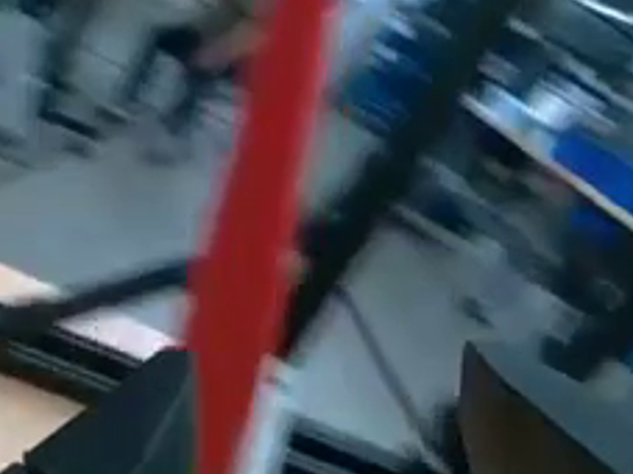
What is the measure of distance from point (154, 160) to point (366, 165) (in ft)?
12.198

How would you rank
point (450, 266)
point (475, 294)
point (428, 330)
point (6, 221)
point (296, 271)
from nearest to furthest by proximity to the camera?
1. point (296, 271)
2. point (6, 221)
3. point (428, 330)
4. point (475, 294)
5. point (450, 266)

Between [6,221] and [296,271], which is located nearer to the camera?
[296,271]

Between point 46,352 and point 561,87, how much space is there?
5093 mm

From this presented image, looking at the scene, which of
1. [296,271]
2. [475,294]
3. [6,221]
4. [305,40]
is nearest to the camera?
[305,40]

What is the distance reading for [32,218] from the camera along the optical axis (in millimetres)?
3001

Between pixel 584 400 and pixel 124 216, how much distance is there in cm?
351.2

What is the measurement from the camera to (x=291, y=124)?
0.129 meters

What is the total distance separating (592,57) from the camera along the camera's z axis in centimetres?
553.5

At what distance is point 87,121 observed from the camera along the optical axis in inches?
158.71

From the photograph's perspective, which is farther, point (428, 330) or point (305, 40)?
point (428, 330)

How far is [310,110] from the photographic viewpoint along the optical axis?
13.0 cm

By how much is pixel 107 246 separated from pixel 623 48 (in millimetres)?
3620

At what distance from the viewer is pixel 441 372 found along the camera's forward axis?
3.868 metres

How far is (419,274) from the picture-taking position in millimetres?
5038

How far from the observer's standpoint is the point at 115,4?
4.249 metres

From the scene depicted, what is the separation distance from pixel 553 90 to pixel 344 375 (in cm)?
279.2

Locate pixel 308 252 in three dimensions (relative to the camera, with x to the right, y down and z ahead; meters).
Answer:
(-0.008, 0.012, 0.724)

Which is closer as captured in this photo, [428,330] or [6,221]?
[6,221]

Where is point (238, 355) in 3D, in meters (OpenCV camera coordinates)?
(-0.013, 0.019, 0.148)

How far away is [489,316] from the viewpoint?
4.737 meters

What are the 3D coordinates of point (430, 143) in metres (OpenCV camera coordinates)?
(0.086, -0.072, 0.702)

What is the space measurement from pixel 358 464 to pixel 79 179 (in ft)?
9.581
